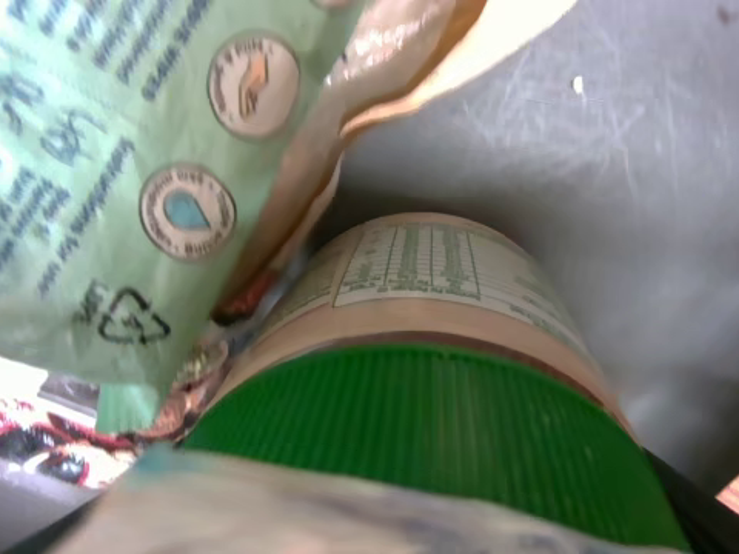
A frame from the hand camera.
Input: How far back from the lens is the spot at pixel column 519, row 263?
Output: About 10.1 cm.
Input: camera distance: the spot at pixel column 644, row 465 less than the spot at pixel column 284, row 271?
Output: Yes.
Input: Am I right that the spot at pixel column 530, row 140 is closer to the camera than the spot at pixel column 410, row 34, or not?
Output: No.
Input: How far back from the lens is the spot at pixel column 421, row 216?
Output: About 10.9 cm.
